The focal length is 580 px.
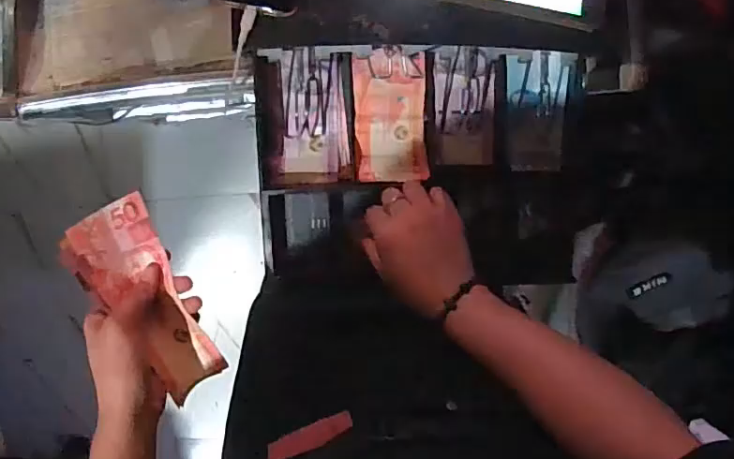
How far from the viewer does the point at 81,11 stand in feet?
1.683

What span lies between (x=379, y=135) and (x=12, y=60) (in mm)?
393

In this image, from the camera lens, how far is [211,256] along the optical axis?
47.95 inches

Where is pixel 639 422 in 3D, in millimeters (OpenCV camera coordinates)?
(179, 120, 327)

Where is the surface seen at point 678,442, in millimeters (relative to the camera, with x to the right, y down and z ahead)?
(206, 132, 316)

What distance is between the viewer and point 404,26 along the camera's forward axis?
0.463 meters

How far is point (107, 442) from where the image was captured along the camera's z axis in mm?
357

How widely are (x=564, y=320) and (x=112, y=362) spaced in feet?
2.057

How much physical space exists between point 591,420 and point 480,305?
131mm

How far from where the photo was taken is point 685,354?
2.439 ft

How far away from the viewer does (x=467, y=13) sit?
0.465 meters

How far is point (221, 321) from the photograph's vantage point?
1223 mm

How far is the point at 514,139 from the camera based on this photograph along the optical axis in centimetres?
54.5

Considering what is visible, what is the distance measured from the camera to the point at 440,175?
57.1 centimetres

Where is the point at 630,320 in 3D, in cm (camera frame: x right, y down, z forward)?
(38.3, 12.3, 76.4)

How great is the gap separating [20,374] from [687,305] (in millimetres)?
1435

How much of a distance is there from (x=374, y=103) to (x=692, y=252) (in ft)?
1.641
